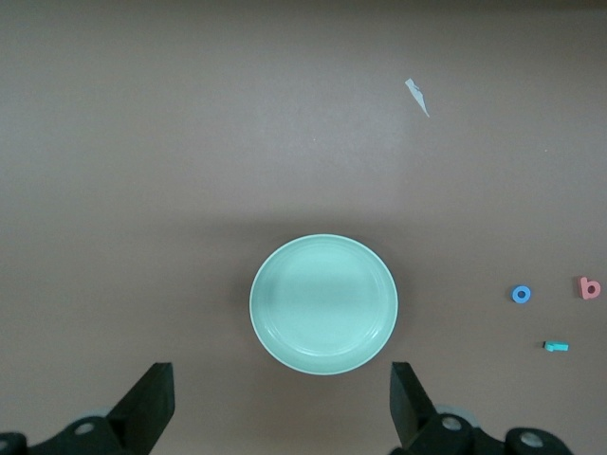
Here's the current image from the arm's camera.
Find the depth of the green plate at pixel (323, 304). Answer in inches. 20.4 in
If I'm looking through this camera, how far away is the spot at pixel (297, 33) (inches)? 18.3 in
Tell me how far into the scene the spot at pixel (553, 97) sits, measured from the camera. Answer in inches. 18.5 in
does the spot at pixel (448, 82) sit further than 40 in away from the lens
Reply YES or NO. NO
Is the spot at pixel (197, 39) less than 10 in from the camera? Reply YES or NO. NO
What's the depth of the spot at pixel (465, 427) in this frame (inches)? 4.0 in
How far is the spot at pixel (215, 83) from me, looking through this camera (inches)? 18.8 in
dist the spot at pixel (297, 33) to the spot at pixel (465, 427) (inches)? 18.8 in
